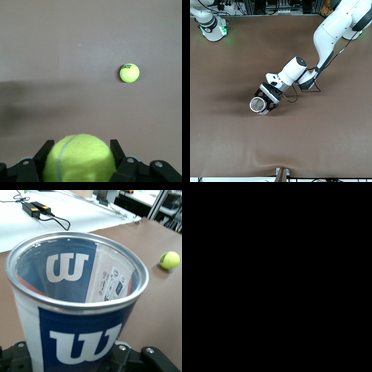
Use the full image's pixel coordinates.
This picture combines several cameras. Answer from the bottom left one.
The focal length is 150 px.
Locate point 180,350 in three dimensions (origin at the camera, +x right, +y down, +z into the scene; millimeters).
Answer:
(207, 160, 350)

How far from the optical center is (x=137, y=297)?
0.07m

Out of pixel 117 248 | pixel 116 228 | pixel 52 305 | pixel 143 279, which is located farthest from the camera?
pixel 116 228

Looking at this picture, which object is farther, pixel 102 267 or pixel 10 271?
pixel 102 267

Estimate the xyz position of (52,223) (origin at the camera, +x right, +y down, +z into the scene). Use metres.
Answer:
(-0.183, -0.275, 0.689)

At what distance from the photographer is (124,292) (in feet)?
0.34

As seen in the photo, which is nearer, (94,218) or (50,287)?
(50,287)

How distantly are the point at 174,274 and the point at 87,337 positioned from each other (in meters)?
0.65

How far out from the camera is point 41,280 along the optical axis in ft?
0.38

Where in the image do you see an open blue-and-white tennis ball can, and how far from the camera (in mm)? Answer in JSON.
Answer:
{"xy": [76, 304], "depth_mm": 60}

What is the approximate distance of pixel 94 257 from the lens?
0.12 metres

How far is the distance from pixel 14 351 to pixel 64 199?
1148 millimetres

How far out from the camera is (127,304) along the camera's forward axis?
69 mm

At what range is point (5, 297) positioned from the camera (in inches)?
12.67

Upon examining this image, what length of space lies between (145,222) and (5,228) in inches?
37.71

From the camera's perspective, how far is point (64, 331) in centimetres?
6.7

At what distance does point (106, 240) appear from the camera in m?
0.12

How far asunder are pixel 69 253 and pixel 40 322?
68 mm
